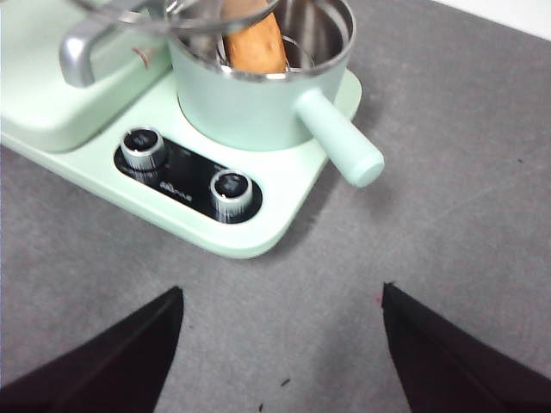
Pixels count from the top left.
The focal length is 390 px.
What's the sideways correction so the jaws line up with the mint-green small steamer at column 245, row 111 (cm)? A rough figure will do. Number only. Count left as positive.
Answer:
+3
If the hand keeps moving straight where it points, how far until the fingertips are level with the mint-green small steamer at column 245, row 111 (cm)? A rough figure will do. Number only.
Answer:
21
